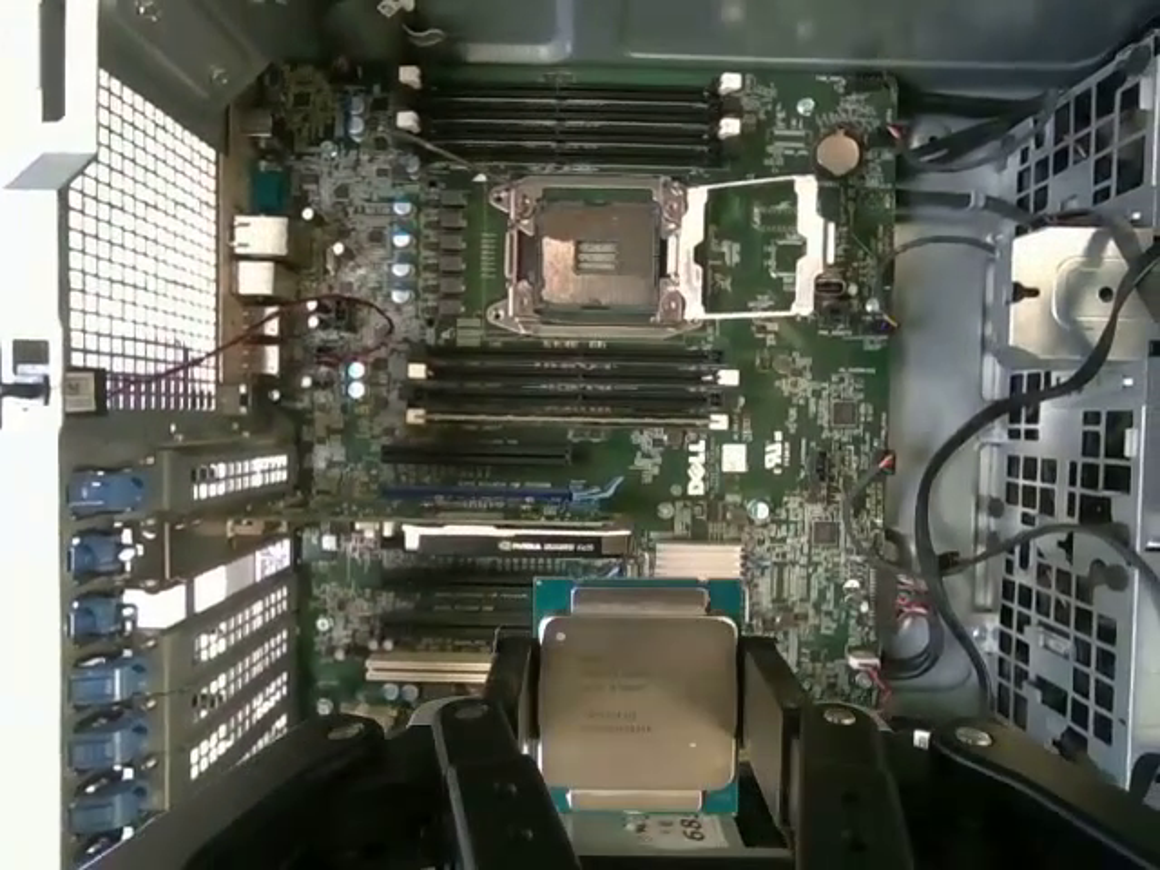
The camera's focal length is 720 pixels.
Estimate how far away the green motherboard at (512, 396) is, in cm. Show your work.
Physical size ≈ 28.6 cm
Edge pixels: (296, 396), (887, 396)
Size in pixels = 887 - 296 = 591 px
Distance = focal length · physical size / size in pixels = 720 · 28.6 / 591 = 34.8 cm
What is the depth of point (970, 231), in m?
0.360
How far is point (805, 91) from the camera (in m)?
0.341
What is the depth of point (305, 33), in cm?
31.5
